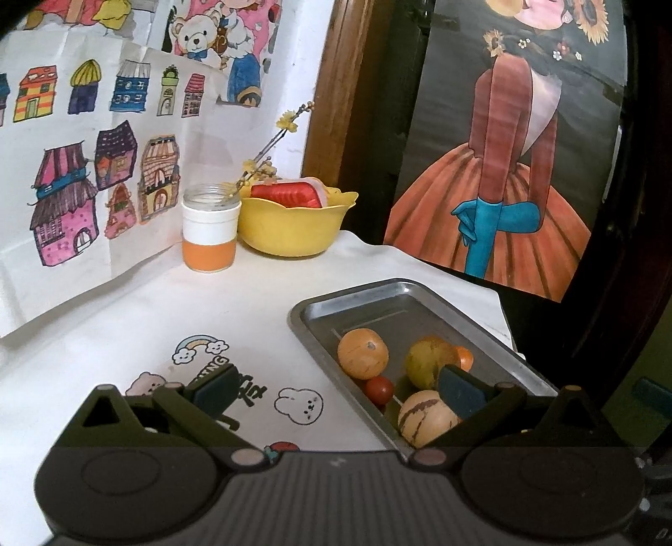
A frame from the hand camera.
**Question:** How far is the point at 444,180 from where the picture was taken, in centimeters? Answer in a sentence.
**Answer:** The point at 444,180 sits 73.4 cm from the camera.

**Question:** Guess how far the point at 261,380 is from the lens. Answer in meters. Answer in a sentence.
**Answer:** From the lens, the point at 261,380 is about 0.263 m away.

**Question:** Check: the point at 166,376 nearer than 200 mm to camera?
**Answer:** No.

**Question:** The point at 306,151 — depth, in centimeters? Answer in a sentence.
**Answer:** From the viewpoint of this photo, the point at 306,151 is 57.3 cm away.

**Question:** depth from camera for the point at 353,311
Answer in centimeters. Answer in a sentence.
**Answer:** The range from the camera to the point at 353,311 is 38.4 cm.

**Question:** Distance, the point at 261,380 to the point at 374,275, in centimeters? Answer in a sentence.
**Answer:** The actual distance between the point at 261,380 and the point at 374,275 is close to 28.2 cm.

